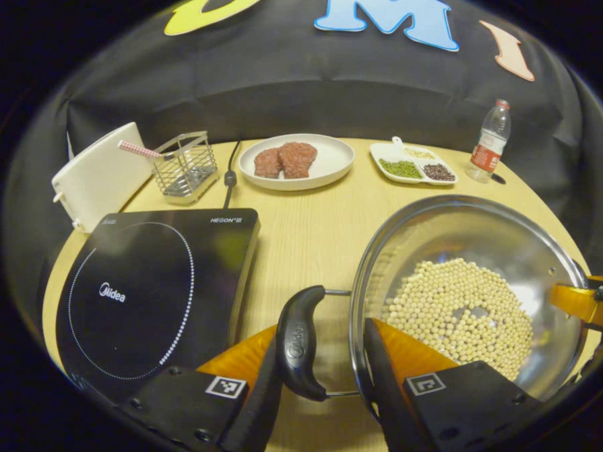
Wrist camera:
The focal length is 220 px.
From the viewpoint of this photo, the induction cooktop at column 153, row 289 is 15.8 centimetres away.
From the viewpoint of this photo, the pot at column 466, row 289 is 16.6 centimetres away.
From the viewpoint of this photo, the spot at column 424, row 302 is 16.7 centimetres away.
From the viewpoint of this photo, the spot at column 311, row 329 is 10.9 centimetres away.
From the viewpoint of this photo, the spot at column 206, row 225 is 22.0 centimetres away.
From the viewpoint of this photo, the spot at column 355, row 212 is 29.3 centimetres away.
